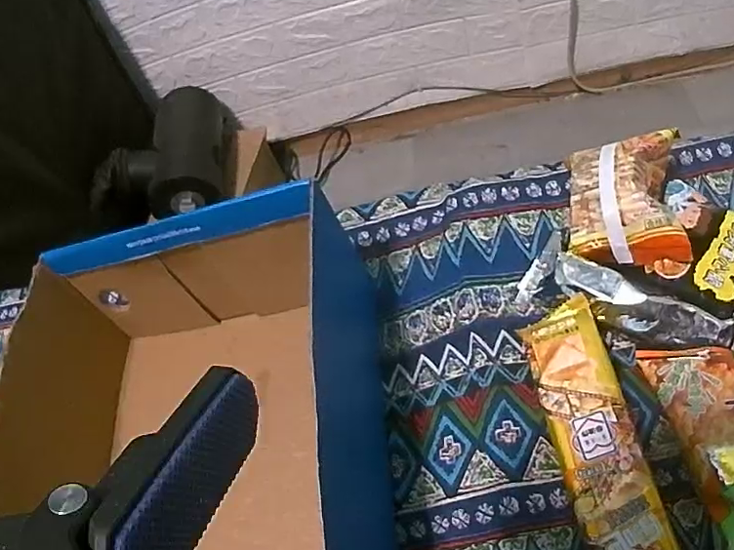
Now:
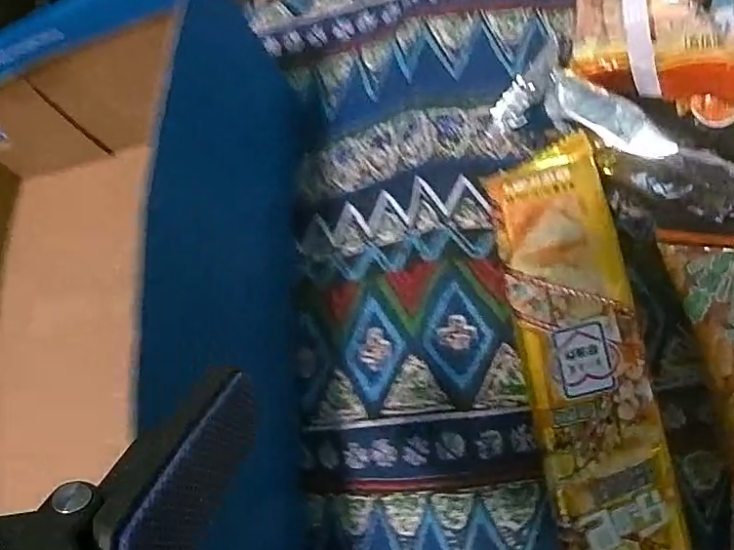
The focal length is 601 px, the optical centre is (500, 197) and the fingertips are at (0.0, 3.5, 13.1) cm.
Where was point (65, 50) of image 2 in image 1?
[201, 240]
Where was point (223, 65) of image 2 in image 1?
[334, 259]
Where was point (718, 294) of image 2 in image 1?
[679, 386]
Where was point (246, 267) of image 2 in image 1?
[360, 406]
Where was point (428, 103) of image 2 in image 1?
[473, 282]
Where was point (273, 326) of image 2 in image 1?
[377, 445]
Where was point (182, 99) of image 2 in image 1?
[321, 285]
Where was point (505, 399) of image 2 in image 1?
[544, 473]
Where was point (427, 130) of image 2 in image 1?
[474, 300]
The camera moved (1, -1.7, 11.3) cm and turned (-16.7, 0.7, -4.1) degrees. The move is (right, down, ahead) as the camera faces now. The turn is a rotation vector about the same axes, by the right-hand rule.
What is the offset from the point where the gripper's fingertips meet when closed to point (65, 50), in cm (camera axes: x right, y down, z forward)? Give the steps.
In image 1: (201, 240)
Lens distortion: too large to triangulate
Depth by eye ≈ 21.5 cm
Right of the camera ≈ -19.8 cm
Down from the camera ≈ -6.7 cm
Offset = (right, down, depth) - fingertips = (-19.8, -6.7, 21.5) - (0.0, 3.5, 13.1) = (-19.8, -10.2, 8.4) cm
Is that point where the fingertips would close? no
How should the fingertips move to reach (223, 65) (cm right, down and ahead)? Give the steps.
In image 1: (334, 259)
Lens distortion: too large to triangulate
Depth by eye ≈ 20.4 cm
Right of the camera ≈ -10.4 cm
Down from the camera ≈ -4.9 cm
Offset = (right, down, depth) - fingertips = (-10.4, -4.9, 20.4) - (0.0, 3.5, 13.1) = (-10.4, -8.4, 7.3) cm
Is that point where the fingertips would close? no
